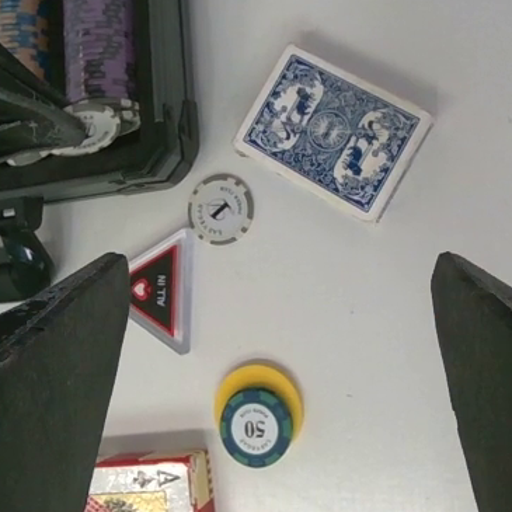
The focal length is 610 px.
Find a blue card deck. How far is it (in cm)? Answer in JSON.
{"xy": [333, 132], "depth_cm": 31.8}
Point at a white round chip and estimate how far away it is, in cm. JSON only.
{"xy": [222, 198], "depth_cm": 35.1}
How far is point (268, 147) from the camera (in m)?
0.328
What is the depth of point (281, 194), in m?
0.342
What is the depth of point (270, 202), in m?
0.344
